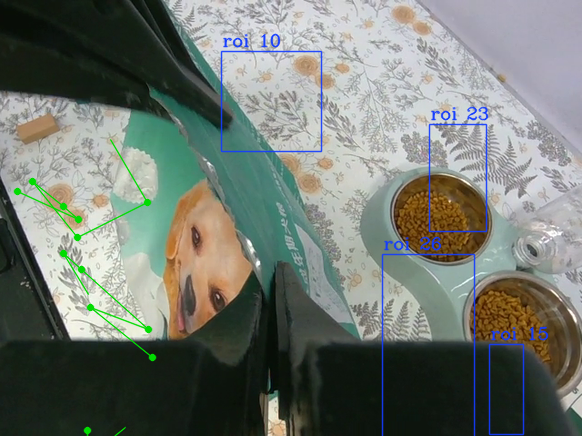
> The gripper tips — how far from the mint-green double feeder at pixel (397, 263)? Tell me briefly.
350 millimeters.
